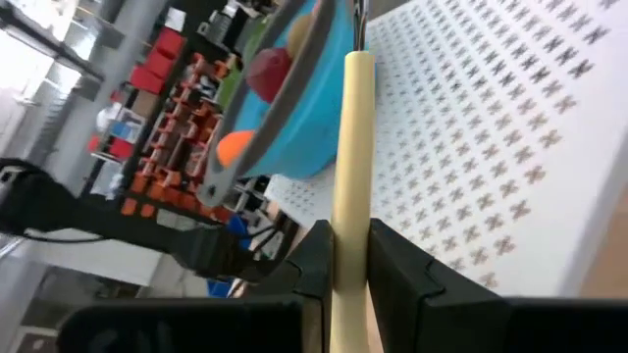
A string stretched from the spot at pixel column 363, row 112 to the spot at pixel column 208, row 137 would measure 2062 mm.
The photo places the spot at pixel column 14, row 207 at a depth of 403 mm.
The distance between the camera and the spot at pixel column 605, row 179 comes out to 107 mm.
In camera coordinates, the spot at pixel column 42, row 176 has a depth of 428 mm.
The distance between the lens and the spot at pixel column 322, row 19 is 194 mm.
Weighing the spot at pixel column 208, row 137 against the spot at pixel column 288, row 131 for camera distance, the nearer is the spot at pixel column 288, row 131.
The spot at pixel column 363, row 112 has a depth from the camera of 104 mm.
